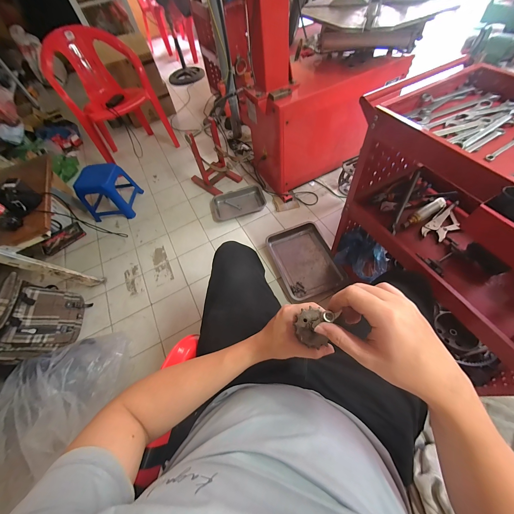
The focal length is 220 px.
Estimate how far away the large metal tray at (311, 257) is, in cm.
114.6
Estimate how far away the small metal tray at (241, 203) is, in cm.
138.6
